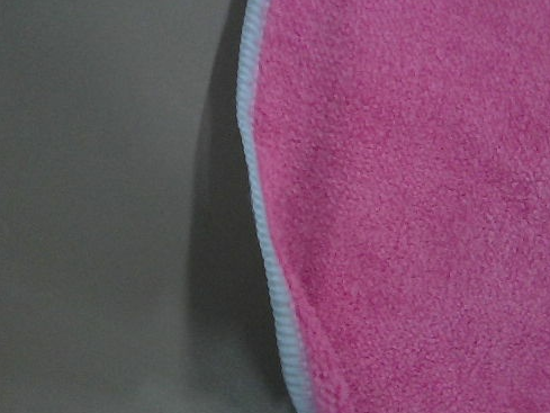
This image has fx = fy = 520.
Q1. Distance of the point at (533, 173) from the lens?
a) 6.9 inches
b) 11.5 inches
A1. a

Q2. What's the distance from my viewpoint to the point at (192, 137)?
a) 2.9 inches
b) 29.3 inches
c) 13.6 inches
d) 6.3 inches
A2. d

Q3. Estimate the camera's range to the point at (195, 214).
a) 3.0 inches
b) 13.8 inches
c) 6.4 inches
d) 29.6 inches
A3. c

Q4. Tell me the distance from the viewpoint to the point at (251, 400).
a) 6.7 inches
b) 1.9 inches
c) 3.6 inches
d) 1.0 inches
A4. a

Q5. How far away from the viewer does the point at (282, 3) sit?
a) 2.4 inches
b) 6.2 inches
c) 3.9 inches
d) 10.0 inches
A5. b

Q6. Looking at this photo, what's the depth of the point at (498, 290)?
a) 7.0 inches
b) 3.3 inches
A6. a

